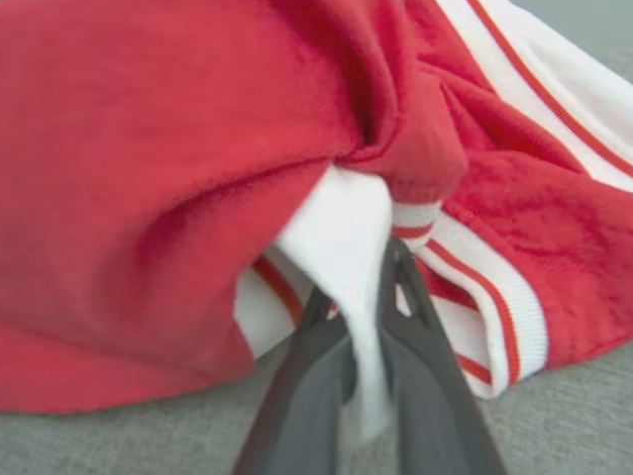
Query: Find which of the spot at pixel (x=581, y=247) and the spot at pixel (x=122, y=45) lies farther from the camera.
Result: the spot at pixel (x=581, y=247)
Query: Find which of the spot at pixel (x=601, y=169) and the spot at pixel (x=105, y=96) lies farther from the camera.
Result: the spot at pixel (x=601, y=169)
Query: Estimate the real-world distance between the spot at pixel (x=122, y=45) and the soft knit at (x=7, y=156). [centimeters]
Result: approx. 2.7 cm
Query: Compute the norm of the vector from the spot at pixel (x=601, y=169) to the spot at pixel (x=105, y=96). [centimeters]
Result: approx. 14.2 cm
Query: Estimate how far from the lens the spot at pixel (x=31, y=215) is. [centimeters]
Result: approx. 8.4 cm
Query: What's the range from the camera to the soft knit at (x=7, y=156), in centimeters?
Result: approx. 8.2 cm
Query: How far off is the spot at pixel (x=311, y=36) from whoever took this picture, in centimeters?
Result: approx. 8.1 cm
Query: What's the range from the camera to the spot at pixel (x=290, y=407), in centimeters?
Result: approx. 6.6 cm
